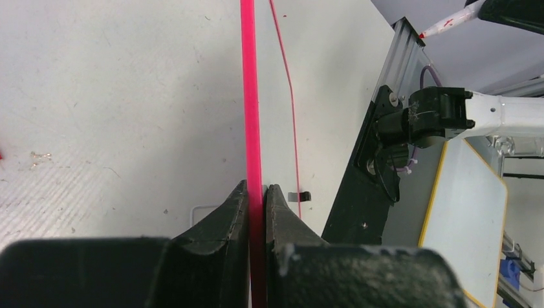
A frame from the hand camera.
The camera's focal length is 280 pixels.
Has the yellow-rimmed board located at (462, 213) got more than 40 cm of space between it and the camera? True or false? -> True
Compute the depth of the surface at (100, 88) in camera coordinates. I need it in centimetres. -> 29.3 cm
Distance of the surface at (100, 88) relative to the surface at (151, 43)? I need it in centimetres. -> 8.1 cm
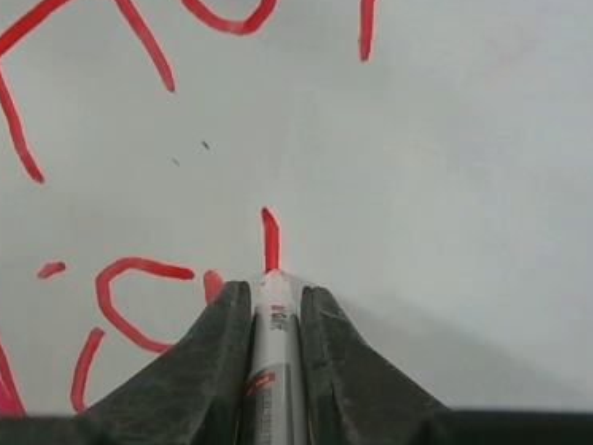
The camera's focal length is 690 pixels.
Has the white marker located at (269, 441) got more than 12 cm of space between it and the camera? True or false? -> False
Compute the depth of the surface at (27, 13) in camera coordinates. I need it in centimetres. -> 15.9 cm
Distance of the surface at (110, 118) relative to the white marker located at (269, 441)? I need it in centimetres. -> 10.2 cm
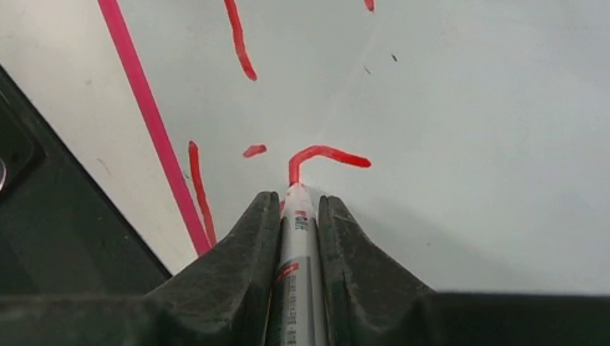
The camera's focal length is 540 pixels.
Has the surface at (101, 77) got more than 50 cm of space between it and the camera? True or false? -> False
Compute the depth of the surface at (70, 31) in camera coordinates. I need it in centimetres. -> 35.9 cm
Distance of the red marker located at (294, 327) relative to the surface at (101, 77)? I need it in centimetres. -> 29.4 cm
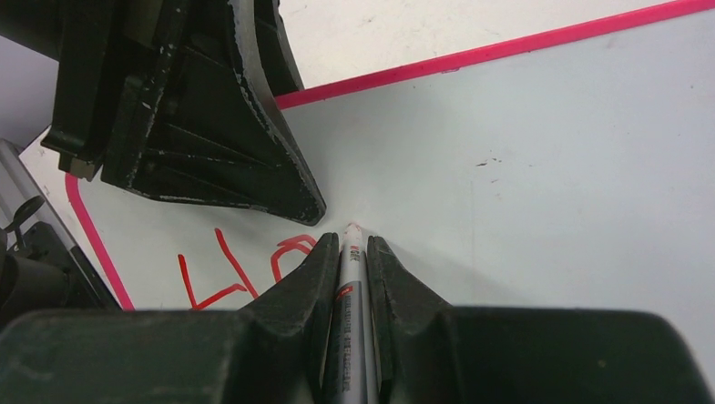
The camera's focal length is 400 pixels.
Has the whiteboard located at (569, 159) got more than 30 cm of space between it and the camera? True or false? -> False
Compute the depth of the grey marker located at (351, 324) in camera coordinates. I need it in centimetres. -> 9.4 cm
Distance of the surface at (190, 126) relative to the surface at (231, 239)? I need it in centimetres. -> 7.2 cm
